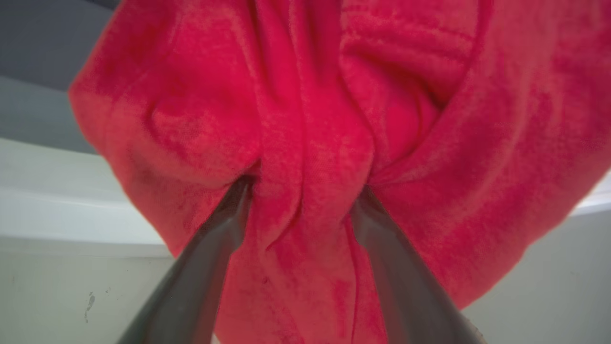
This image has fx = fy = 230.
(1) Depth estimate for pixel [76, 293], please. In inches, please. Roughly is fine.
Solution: 14 in.
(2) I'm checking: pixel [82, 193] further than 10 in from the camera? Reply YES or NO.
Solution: NO.
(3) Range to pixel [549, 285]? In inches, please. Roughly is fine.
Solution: 15 in.
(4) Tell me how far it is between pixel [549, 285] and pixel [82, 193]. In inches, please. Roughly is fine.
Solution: 24 in.
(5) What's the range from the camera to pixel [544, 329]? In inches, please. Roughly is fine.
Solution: 13 in.
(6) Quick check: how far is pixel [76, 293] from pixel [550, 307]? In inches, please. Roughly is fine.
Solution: 30 in.
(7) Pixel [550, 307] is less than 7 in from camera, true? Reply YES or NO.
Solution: NO.
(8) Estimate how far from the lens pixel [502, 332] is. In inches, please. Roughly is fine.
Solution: 13 in.
